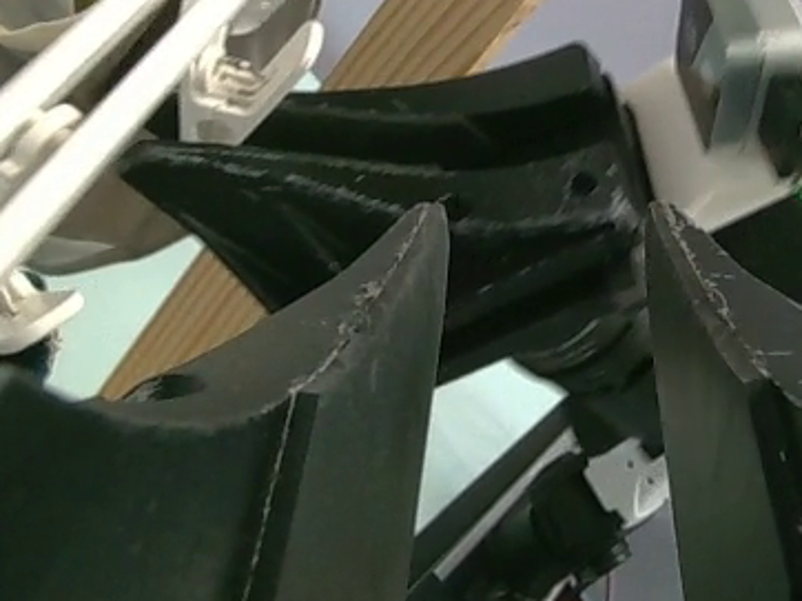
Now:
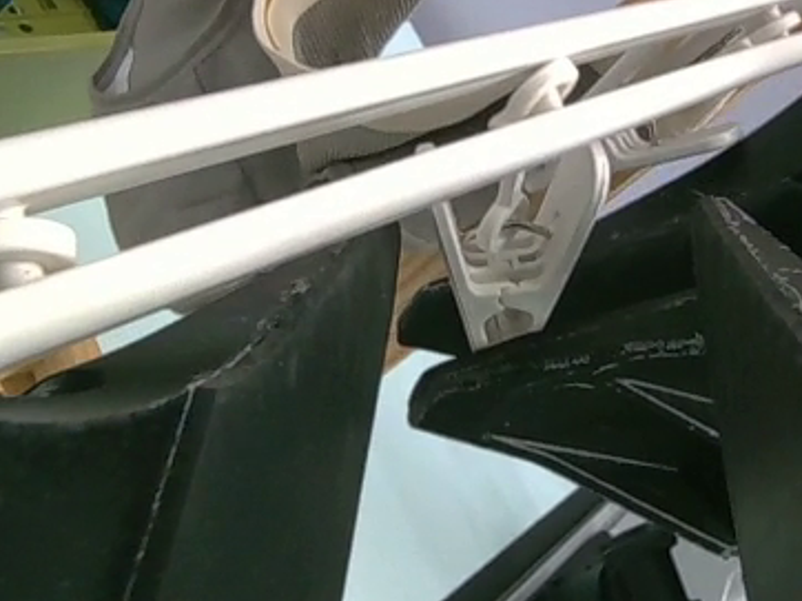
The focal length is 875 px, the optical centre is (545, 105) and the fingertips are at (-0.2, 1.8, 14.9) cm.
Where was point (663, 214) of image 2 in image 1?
[364, 105]
